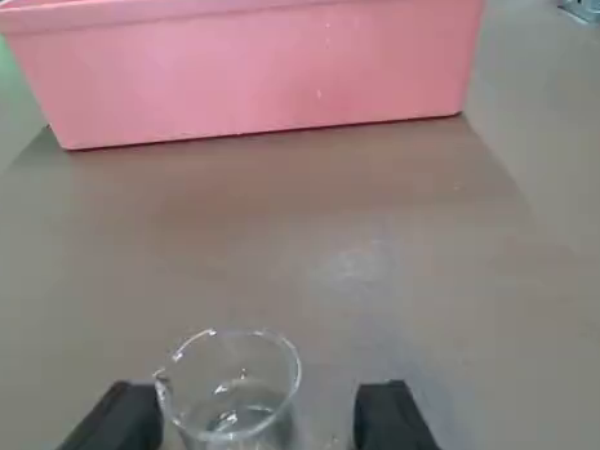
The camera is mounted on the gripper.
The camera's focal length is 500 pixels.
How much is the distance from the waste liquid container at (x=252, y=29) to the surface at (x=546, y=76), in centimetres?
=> 25.6 cm
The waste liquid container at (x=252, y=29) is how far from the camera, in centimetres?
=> 31.9 cm
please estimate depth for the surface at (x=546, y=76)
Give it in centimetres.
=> 41.9 cm
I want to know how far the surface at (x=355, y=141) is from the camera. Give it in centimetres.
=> 34.9 cm
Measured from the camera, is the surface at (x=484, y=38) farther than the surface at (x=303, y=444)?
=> yes
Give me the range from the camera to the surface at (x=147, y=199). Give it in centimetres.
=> 30.8 cm
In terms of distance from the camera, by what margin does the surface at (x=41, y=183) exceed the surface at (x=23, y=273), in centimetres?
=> 8.0 cm
